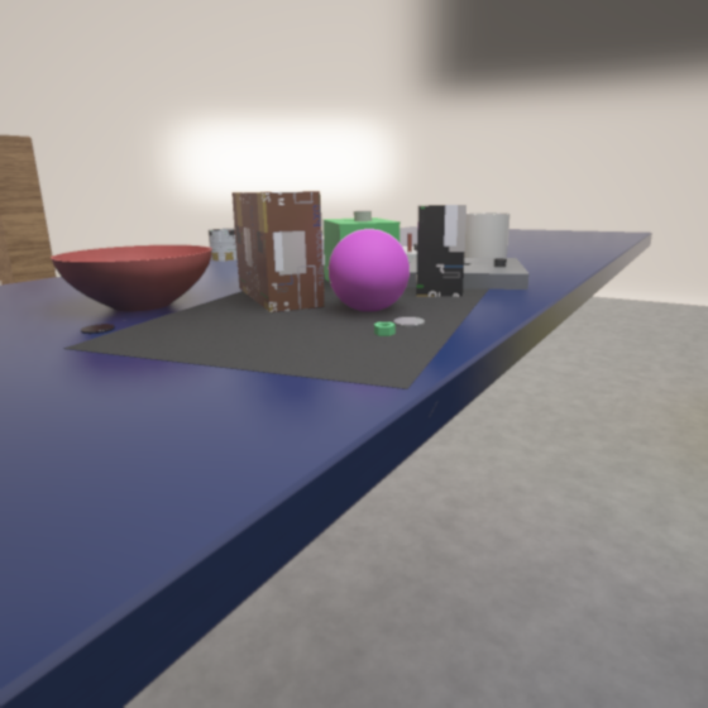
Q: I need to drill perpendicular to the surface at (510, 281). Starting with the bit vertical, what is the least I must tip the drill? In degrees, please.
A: 90°.
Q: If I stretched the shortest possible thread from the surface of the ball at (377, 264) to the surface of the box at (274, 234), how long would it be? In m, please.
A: 0.009 m.
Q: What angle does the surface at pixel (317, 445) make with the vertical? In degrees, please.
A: 90°.
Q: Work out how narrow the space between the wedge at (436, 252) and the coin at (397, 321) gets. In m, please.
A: 0.093 m.
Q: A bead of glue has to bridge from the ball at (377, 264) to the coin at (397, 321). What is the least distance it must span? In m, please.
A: 0.019 m.
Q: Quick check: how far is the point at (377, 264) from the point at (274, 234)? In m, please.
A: 0.090 m.
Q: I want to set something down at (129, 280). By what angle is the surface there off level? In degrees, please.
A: 60°.
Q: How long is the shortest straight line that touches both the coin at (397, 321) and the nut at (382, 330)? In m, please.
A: 0.017 m.
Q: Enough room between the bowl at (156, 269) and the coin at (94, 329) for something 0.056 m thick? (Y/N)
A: N.
